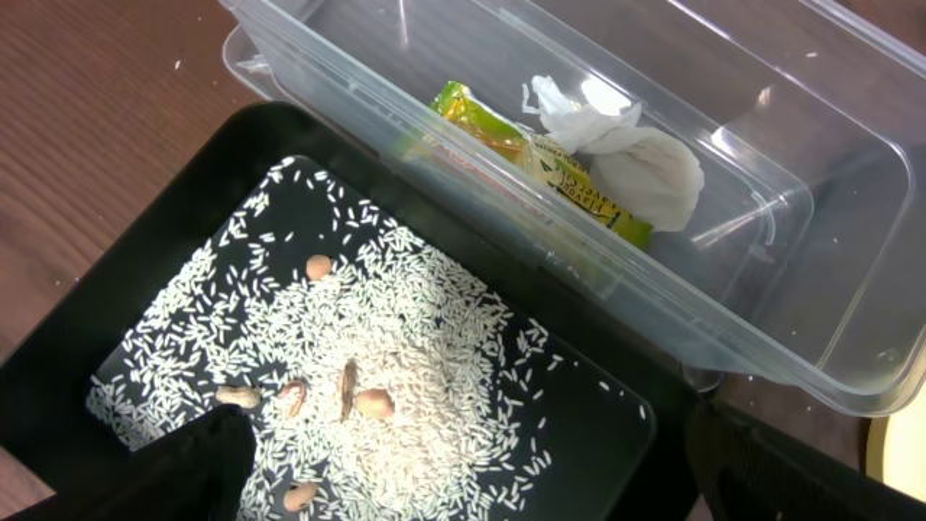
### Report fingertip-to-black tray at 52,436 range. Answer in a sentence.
The distance from the fingertips to the black tray at 52,436 is 8.7 inches.

